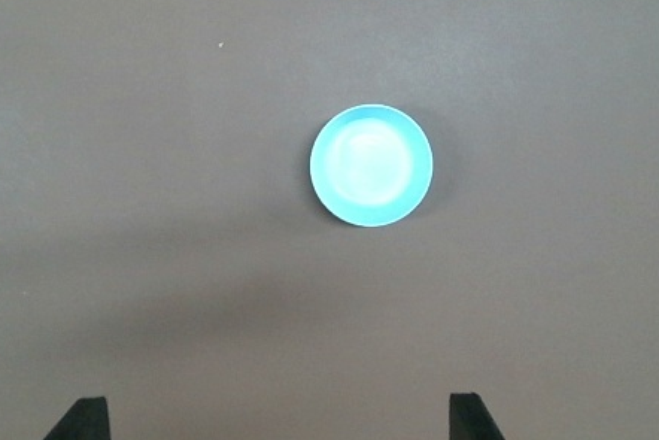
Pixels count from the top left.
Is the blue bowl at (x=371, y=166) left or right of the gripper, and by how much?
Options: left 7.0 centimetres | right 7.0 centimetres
right 7.0 centimetres
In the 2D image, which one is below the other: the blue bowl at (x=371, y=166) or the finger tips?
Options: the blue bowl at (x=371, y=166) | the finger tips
the finger tips
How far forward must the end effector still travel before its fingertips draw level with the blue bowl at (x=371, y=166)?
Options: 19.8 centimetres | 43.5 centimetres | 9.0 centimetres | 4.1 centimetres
43.5 centimetres
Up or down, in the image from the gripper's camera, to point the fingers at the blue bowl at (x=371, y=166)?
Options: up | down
up
